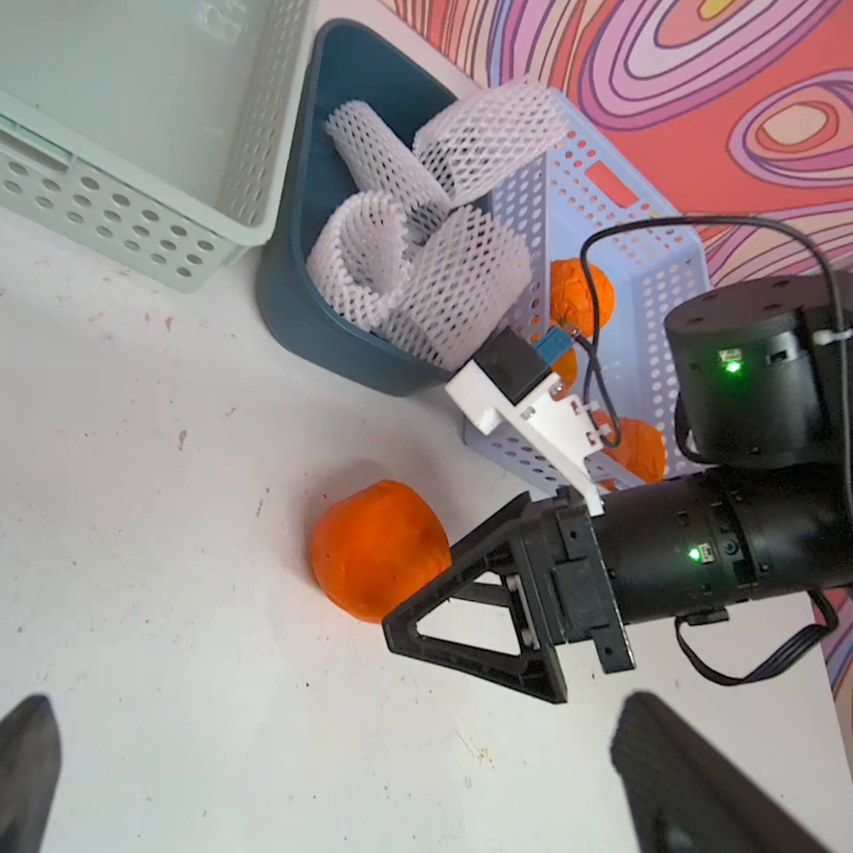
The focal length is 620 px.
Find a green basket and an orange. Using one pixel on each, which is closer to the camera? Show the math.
Green basket: at (109, 110), depth ≈ 36.9 cm
Orange: at (379, 548), depth ≈ 31.6 cm
Compare the depths: 31.6 < 36.9
Answer: orange
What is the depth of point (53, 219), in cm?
31.4
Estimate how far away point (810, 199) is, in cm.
78.0
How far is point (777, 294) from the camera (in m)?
0.249
